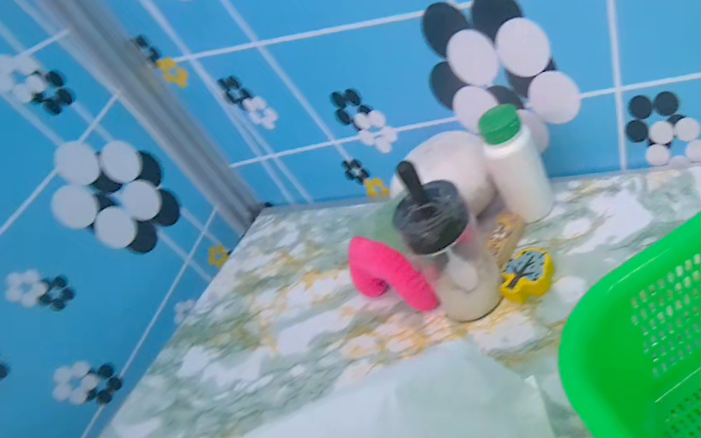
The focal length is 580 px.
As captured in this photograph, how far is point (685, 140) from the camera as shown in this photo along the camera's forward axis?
53.6 cm

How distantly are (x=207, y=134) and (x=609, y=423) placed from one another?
70.3cm

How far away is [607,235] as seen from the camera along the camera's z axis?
0.515 m

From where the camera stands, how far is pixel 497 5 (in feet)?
1.841

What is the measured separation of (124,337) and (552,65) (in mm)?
612

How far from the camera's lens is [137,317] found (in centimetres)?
84.0

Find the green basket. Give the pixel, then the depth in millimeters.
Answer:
(598,371), 339 millimeters

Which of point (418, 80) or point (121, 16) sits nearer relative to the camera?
point (418, 80)

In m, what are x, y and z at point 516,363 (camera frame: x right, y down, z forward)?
(0.139, 0.112, 0.459)

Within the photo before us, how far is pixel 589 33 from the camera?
52.9cm

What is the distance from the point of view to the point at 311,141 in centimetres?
79.4

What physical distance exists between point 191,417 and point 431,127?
391mm

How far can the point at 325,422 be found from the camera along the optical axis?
0.856ft

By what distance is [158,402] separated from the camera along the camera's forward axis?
685 millimetres

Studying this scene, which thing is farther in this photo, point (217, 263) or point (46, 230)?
point (217, 263)

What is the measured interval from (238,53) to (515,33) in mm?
336

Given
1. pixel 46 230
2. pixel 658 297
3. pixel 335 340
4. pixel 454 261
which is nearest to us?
pixel 658 297
